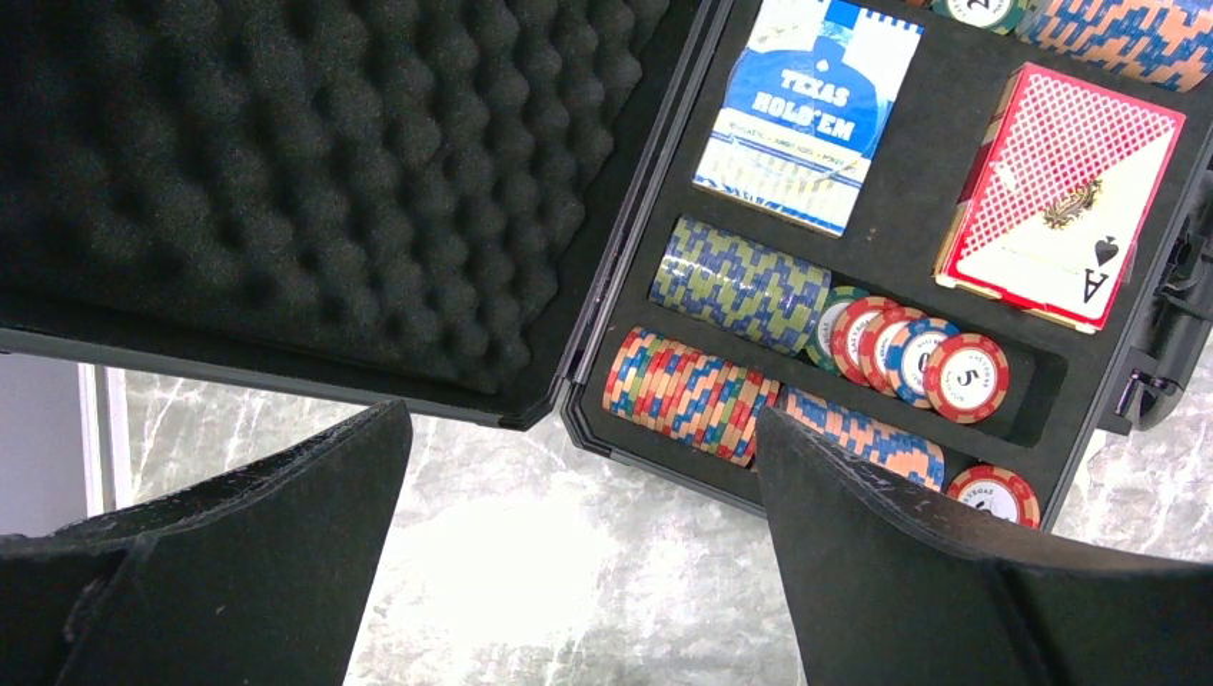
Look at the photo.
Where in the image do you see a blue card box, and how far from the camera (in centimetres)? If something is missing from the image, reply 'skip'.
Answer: column 808, row 107, 25 centimeters
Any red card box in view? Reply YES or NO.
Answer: YES
